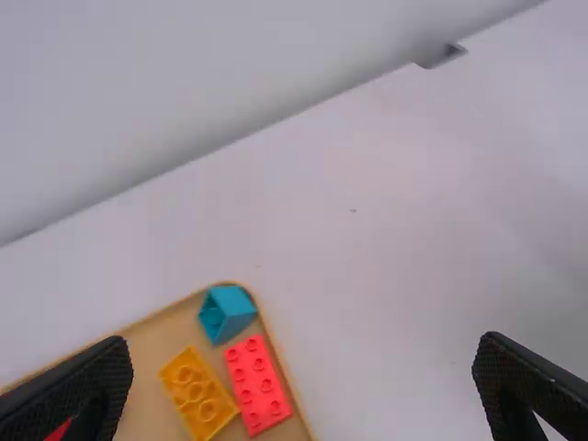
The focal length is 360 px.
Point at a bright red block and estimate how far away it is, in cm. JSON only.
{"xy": [258, 382], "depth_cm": 25.3}
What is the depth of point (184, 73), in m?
0.396
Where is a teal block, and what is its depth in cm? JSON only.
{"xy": [228, 313], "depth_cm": 27.0}
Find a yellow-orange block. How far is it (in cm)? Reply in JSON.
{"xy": [197, 394], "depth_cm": 24.6}
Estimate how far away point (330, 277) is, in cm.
30.7
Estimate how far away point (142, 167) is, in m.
0.448
